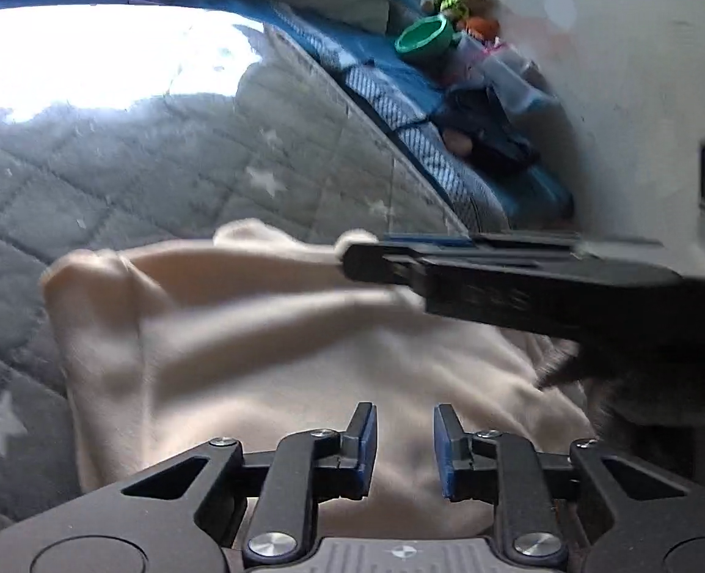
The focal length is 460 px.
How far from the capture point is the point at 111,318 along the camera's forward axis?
161 mm

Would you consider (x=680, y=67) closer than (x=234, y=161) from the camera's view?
No

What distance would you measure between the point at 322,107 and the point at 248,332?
0.300m

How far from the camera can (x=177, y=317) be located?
0.180 m

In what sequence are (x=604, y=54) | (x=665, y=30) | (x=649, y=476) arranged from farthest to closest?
1. (x=604, y=54)
2. (x=665, y=30)
3. (x=649, y=476)

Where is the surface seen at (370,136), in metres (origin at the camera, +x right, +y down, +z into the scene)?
(0.015, -0.144, 0.423)

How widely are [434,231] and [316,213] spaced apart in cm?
10.8

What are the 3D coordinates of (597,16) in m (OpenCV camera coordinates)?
(0.982, -1.154, 1.452)

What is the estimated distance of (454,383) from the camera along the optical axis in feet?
0.658

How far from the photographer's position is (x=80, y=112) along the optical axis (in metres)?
0.258

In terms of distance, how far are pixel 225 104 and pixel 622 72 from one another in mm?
1767

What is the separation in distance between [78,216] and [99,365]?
107 mm

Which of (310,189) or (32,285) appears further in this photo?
(310,189)

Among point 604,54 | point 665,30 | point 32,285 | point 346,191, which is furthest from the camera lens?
point 604,54

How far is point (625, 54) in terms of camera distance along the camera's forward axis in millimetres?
1419

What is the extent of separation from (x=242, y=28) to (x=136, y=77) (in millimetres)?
207

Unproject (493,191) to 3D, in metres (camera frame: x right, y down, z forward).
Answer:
(0.424, -0.291, 1.317)

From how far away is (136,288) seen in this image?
0.172 m

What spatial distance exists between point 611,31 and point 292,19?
4.224 ft

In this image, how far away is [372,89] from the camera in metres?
1.427

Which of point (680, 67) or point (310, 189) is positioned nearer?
point (310, 189)

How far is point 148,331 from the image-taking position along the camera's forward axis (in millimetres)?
169

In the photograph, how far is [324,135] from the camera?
382mm
